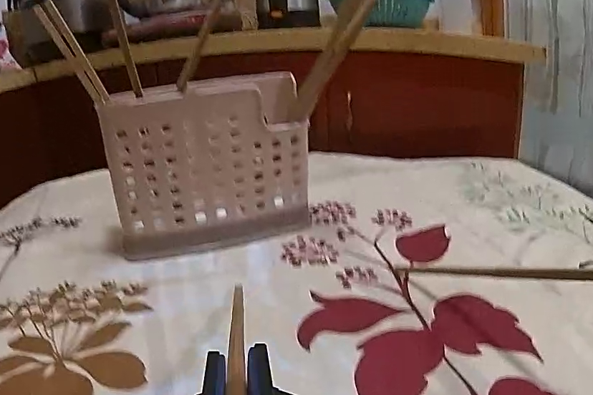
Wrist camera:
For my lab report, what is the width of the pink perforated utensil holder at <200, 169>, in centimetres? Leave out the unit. 17.8
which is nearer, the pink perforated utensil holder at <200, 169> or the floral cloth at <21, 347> floral cloth
